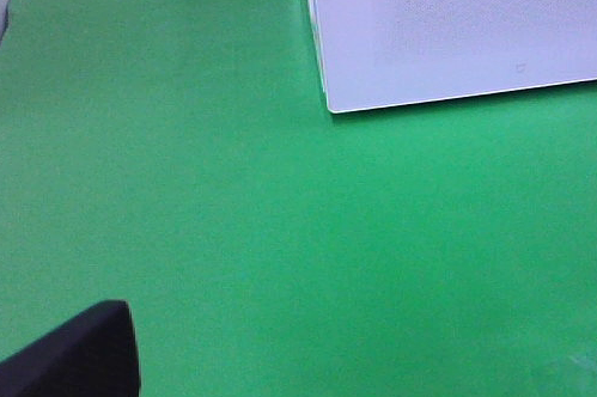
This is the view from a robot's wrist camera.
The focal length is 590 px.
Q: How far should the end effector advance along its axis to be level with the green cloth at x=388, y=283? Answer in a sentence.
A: Projected onto the approach axis, the distance from the fingertips to the green cloth comes to 27.2 cm.
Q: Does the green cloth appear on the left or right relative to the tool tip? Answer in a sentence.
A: Horizontally, the green cloth is offset from the gripper to the right.
